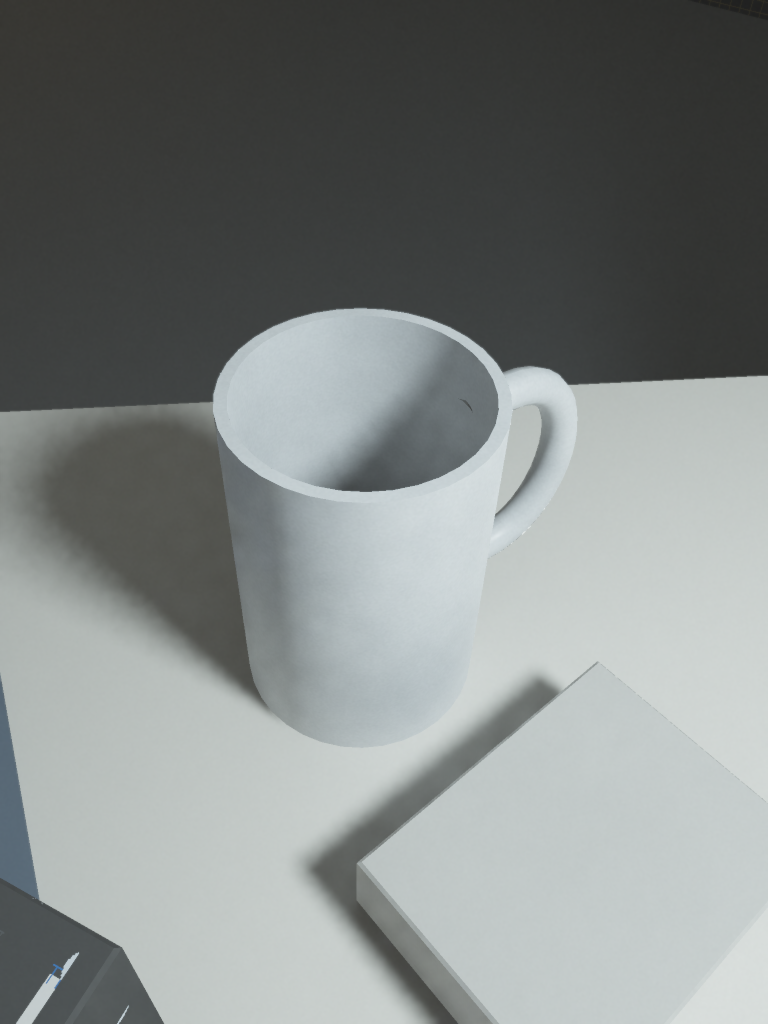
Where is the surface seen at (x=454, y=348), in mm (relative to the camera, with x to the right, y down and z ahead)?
(17, -39, 219)

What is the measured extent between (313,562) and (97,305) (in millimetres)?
1416

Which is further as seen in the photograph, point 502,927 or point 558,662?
point 558,662

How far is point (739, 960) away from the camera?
0.216 meters

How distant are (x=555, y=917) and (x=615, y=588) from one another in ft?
0.391

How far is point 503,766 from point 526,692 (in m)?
0.045

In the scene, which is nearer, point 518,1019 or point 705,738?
point 518,1019

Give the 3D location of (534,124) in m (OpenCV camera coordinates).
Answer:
(0.329, -0.846, 1.993)

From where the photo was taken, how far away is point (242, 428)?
0.219 m

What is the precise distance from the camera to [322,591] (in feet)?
0.664

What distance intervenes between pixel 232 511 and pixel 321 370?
0.154ft

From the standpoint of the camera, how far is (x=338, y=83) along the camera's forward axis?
2114 millimetres

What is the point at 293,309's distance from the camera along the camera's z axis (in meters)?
1.498

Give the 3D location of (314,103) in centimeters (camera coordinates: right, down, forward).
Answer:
(-15.5, -91.1, 203.7)

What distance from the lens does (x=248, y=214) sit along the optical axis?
1701 mm

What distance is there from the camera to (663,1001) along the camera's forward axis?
0.188 m

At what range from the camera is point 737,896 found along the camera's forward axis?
0.203 m

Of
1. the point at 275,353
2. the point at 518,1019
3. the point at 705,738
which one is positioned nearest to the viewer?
the point at 518,1019

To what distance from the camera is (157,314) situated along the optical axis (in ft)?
4.850

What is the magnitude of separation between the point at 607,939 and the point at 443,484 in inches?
4.11

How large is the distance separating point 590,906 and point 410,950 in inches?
1.64

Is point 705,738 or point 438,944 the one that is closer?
point 438,944

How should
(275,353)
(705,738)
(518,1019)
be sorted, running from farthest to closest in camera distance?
(705,738) > (275,353) > (518,1019)
